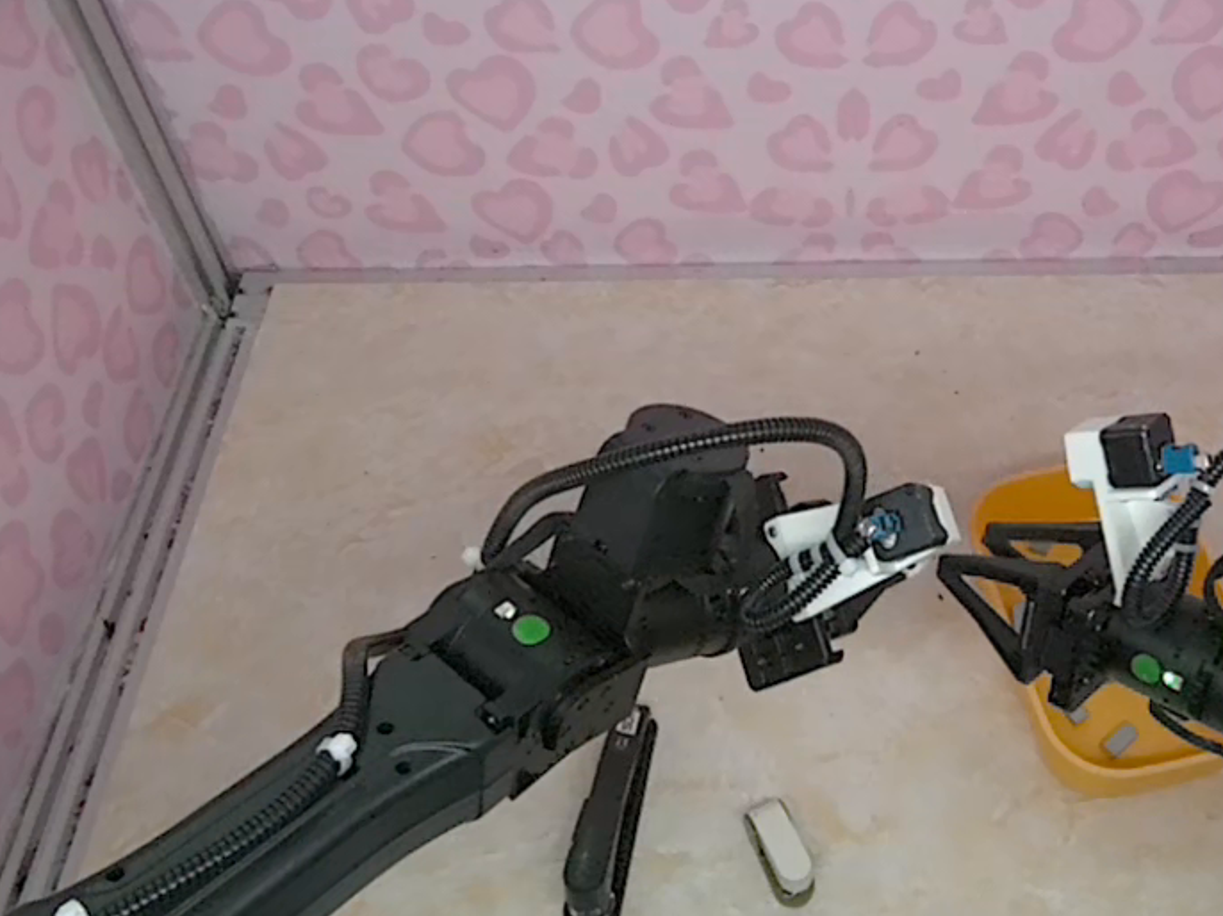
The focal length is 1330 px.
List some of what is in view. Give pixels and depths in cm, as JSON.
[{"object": "black long stapler", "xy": [608, 815], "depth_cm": 86.8}]
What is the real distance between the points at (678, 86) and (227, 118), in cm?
38.5
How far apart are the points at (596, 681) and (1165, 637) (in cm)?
28.7
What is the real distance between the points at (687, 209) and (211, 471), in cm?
46.6
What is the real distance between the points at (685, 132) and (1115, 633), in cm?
64.5
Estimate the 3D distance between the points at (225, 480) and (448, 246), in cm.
29.5
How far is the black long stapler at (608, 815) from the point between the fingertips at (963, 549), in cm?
30.8
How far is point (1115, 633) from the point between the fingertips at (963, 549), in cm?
10.9
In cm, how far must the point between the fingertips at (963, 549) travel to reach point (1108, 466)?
12.0
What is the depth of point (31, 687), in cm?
99.5
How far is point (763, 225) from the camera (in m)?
1.236
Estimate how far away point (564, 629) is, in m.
0.561
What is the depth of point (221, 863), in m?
0.456
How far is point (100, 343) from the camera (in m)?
1.098
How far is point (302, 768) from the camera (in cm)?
48.9
